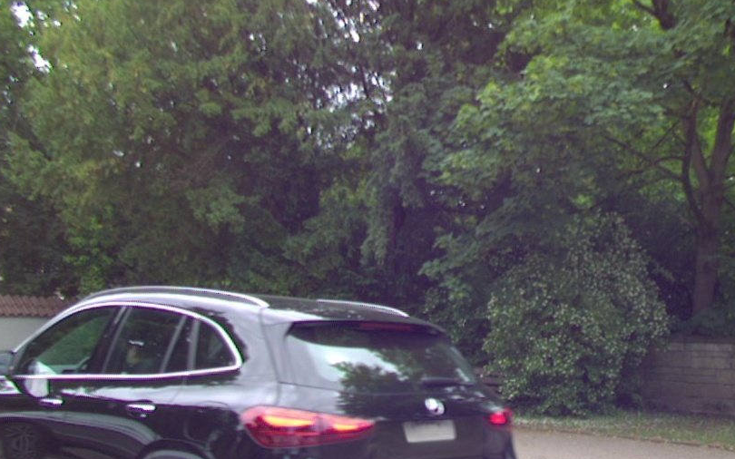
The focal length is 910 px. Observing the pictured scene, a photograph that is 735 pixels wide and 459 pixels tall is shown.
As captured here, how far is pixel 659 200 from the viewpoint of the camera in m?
18.9

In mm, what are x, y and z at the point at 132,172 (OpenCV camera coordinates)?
(-4283, -1001, 17347)

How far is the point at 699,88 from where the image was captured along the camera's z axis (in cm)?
1241

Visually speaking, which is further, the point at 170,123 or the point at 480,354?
the point at 170,123

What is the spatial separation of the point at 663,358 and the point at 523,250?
3.10 meters

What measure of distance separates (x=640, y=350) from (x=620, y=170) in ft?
10.7

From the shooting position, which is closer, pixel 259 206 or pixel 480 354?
pixel 480 354

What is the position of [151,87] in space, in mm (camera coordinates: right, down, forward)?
(-3440, -2202, 15194)

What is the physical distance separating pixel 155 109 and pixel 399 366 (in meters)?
14.2

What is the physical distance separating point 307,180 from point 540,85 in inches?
358

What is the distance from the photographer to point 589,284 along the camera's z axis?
13.8 metres

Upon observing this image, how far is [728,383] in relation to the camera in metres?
14.4

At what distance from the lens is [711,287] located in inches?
605

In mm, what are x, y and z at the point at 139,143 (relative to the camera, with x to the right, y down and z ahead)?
(-4148, -1514, 17320)

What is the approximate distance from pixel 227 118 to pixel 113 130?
94.3 inches

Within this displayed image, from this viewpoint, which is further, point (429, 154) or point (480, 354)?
point (429, 154)

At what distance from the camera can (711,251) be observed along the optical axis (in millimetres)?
15443

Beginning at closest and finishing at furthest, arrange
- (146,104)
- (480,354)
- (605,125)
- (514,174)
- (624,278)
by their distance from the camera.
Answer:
(480,354) → (605,125) → (514,174) → (624,278) → (146,104)

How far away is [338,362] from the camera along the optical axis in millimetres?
3579

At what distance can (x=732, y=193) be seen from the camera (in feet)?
55.5

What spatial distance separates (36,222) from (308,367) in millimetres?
25193

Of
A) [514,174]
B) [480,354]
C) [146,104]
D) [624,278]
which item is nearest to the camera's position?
[480,354]

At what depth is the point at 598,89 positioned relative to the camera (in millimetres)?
10102
